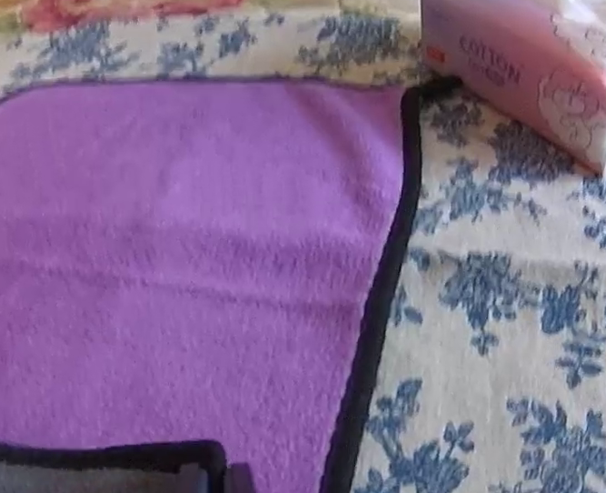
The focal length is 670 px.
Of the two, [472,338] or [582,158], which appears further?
[582,158]

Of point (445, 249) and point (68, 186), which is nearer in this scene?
point (445, 249)

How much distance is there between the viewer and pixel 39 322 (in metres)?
0.255

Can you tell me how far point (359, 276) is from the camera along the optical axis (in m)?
0.261

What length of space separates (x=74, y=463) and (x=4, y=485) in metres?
0.023

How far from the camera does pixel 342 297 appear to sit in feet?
0.831

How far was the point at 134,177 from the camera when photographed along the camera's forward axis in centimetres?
33.3

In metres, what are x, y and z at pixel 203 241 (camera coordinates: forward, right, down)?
(0.285, -0.042, -0.002)

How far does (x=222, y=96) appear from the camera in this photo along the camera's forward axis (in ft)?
1.302

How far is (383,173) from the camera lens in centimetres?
31.6

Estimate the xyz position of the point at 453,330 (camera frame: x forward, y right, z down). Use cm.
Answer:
(24.7, 5.7, 3.0)

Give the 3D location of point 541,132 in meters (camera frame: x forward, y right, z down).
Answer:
(0.348, 0.130, -0.064)

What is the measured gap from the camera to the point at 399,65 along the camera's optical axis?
0.433 m

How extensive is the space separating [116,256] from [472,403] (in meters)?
0.159

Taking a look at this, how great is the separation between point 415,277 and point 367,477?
93 millimetres

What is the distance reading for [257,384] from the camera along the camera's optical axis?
0.226 m

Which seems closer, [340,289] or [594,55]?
[340,289]

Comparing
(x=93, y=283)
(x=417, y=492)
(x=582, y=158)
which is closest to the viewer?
(x=417, y=492)

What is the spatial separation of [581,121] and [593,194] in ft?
0.121

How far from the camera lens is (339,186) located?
12.43 inches

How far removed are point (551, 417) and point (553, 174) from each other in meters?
0.154

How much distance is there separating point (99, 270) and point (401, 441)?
146mm

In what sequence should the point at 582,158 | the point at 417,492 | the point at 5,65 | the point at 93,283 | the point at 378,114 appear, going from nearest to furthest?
1. the point at 417,492
2. the point at 93,283
3. the point at 582,158
4. the point at 378,114
5. the point at 5,65
